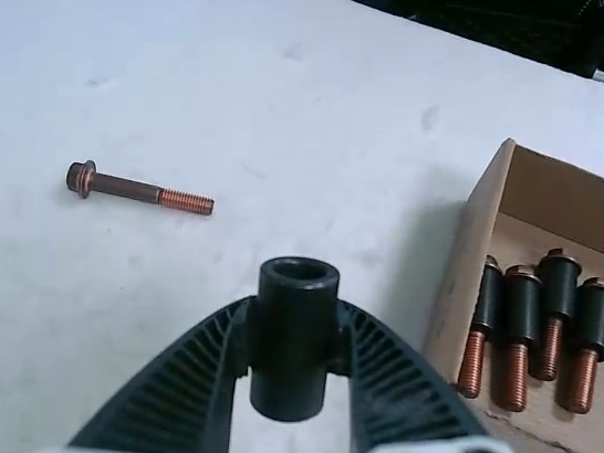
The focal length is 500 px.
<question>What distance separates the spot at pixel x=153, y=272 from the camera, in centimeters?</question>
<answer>24.8 centimeters</answer>
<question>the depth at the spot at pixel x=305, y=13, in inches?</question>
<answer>16.6 inches</answer>
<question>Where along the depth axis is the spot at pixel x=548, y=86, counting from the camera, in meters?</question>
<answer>0.385 meters</answer>
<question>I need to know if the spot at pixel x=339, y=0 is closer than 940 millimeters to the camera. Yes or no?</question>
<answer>yes</answer>
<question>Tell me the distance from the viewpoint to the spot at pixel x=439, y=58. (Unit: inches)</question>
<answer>15.5 inches</answer>
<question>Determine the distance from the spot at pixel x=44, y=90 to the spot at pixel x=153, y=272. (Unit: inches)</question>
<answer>6.4 inches</answer>
